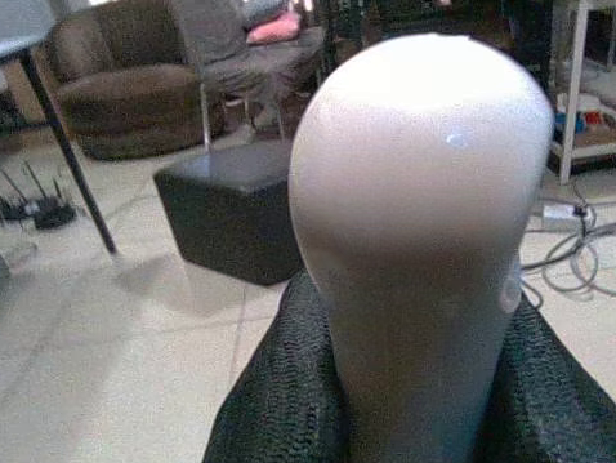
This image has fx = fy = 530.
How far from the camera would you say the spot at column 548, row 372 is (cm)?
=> About 6 cm.
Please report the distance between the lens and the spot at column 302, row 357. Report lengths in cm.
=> 6 cm from the camera.
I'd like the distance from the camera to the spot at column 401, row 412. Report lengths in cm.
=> Depth: 6 cm.
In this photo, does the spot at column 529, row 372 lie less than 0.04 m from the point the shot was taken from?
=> nope
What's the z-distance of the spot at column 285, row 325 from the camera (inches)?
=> Maybe 3 in.
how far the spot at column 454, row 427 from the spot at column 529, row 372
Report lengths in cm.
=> They're about 1 cm apart.
